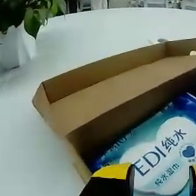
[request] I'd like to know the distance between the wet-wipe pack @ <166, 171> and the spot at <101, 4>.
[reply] About 105.9 inches.
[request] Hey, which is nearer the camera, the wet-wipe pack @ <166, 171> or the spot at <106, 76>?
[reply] The wet-wipe pack @ <166, 171>.
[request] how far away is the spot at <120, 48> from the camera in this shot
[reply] About 17.3 inches.
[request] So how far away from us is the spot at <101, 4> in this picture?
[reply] About 90.6 inches.
